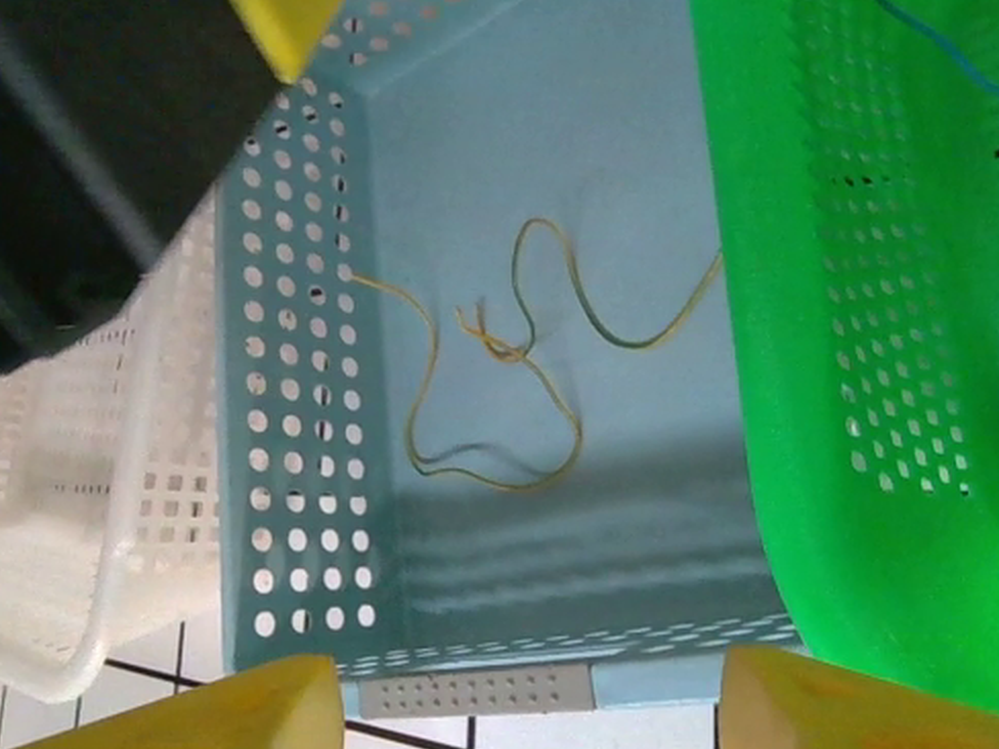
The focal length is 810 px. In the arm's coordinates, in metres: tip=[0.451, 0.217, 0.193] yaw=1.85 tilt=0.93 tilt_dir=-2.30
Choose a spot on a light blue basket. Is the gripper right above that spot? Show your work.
Light blue basket: at (498, 80)
Spot straight below the gripper: (887, 646)
Offset right in the image ≈ -0.122 m
Offset up in the image ≈ 0.236 m
Image right, in the arm's axes = (cos(yaw), sin(yaw)) = (cos(1.85), sin(1.85)) = (-0.276, 0.961)
Image up, in the arm's axes = (-sin(yaw), cos(yaw)) = (-0.961, -0.276)
Move = offset right · image right + offset up · image up = -0.122 · (-0.276, 0.961) + 0.236 · (-0.961, -0.276) = (-0.193, -0.182) m
Target = tip + move = (0.451, 0.217) + (-0.193, -0.182) = (0.258, 0.035) m
Distance to move = √((-0.193)² + (-0.182)²) = 0.265 m
Lined up (within 0.02 m)? 0.265 ≥ 0.02, so no
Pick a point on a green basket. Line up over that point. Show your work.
Green basket: at (903, 207)
Spot straight below the gripper: (887, 646)
Offset right in the image ≈ 0.027 m
Offset up in the image ≈ 0.114 m
Image right, in the arm's axes = (cos(yaw), sin(yaw)) = (cos(1.85), sin(1.85)) = (-0.276, 0.961)
Image up, in the arm's axes = (-sin(yaw), cos(yaw)) = (-0.961, -0.276)
Move = offset right · image right + offset up · image up = 0.027 · (-0.276, 0.961) + 0.114 · (-0.961, -0.276) = (-0.117, -0.006) m
Target = tip + move = (0.451, 0.217) + (-0.117, -0.006) = (0.334, 0.211) m
Distance to move = √((-0.117)² + (-0.006)²) = 0.117 m
Lined up to begin with (within 0.02 m)? 0.117 ≥ 0.02, so no
